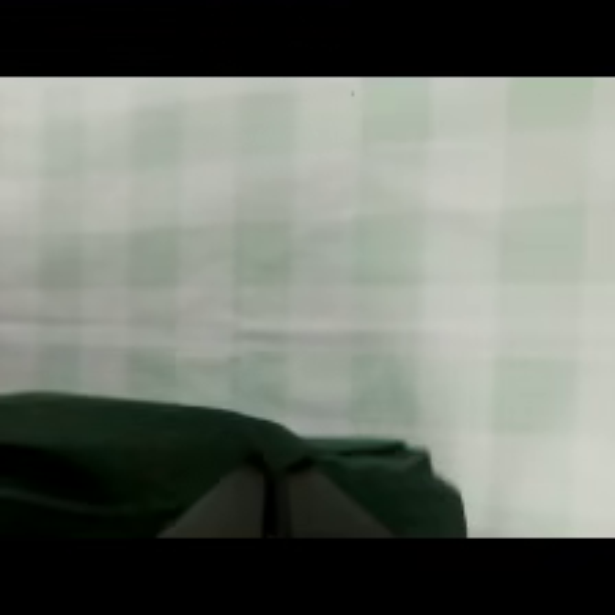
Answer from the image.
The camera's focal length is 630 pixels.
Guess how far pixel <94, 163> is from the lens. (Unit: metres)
About 0.435 metres from the camera.

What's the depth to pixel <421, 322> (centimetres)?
It's roughly 34.4 centimetres from the lens.

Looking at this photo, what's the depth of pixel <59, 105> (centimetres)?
It's 44.7 centimetres away.

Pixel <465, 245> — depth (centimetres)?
Pixel <465, 245> sits about 33.6 centimetres away.

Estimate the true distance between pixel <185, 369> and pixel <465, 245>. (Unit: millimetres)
They're about 186 millimetres apart.

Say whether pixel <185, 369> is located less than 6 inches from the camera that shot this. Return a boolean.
false

